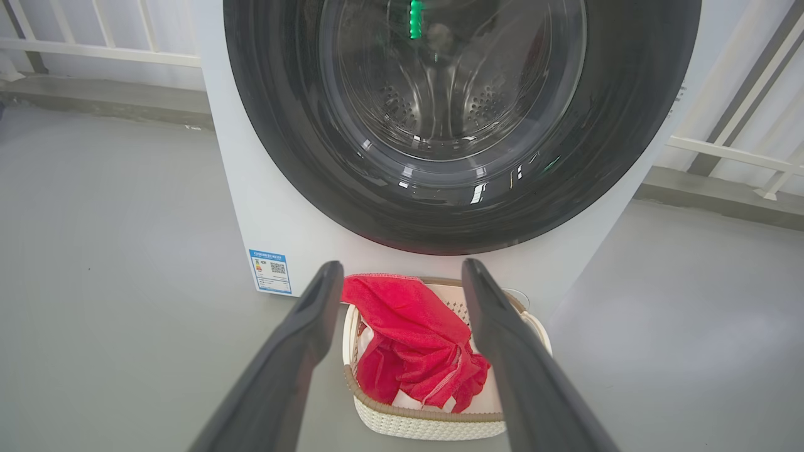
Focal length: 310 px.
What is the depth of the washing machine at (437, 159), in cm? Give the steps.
Actual size ≈ 60.4 cm
Opposite edges: (222, 159), (652, 159)
Apparent size = 652 − 222 = 430 px
Distance = focal length × actual size / apparent size = 310 × 60.4 / 430 = 43.5 cm
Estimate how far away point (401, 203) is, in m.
0.44
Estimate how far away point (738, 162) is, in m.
1.33
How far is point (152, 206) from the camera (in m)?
0.83
